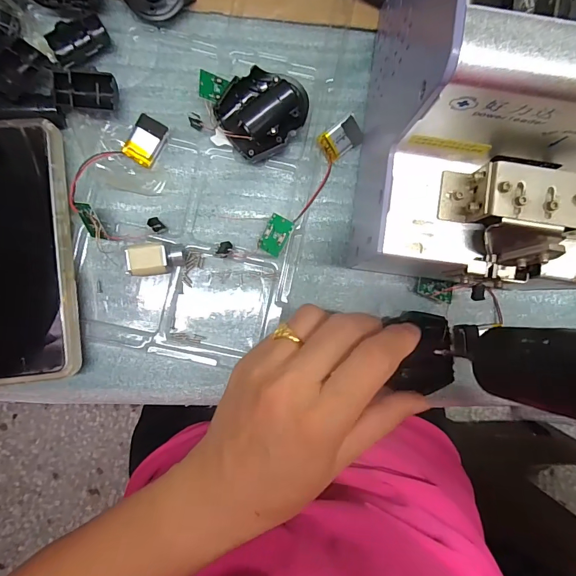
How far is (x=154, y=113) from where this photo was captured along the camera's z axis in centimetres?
26.7

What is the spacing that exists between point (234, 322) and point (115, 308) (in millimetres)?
82

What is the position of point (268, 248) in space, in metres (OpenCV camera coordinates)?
(-0.013, -0.027, 0.259)

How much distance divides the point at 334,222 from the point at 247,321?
0.092 m

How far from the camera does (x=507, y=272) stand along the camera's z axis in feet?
0.671

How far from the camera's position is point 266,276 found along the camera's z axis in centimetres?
26.7

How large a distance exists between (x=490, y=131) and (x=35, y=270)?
305 millimetres

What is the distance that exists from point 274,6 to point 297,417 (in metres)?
0.279

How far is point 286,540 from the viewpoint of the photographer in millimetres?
219

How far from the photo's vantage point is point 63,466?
3.184 feet

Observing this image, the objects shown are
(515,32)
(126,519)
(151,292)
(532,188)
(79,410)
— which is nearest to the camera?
(515,32)

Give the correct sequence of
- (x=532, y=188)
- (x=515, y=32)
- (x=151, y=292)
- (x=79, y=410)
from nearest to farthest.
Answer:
(x=515, y=32) → (x=532, y=188) → (x=151, y=292) → (x=79, y=410)

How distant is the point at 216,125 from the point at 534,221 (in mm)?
197

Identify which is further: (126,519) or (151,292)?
(151,292)

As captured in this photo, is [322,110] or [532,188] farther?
[322,110]

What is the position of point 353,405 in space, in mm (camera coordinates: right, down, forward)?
(30, 55, 180)

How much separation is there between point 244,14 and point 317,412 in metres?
0.273

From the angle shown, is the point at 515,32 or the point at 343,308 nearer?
the point at 515,32

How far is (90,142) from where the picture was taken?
25.6 centimetres

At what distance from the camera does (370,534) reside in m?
0.229

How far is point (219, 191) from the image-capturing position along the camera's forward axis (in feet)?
0.874

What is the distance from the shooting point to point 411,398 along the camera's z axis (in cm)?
22.3

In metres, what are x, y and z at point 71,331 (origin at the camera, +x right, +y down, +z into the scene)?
(-0.138, 0.028, 0.245)
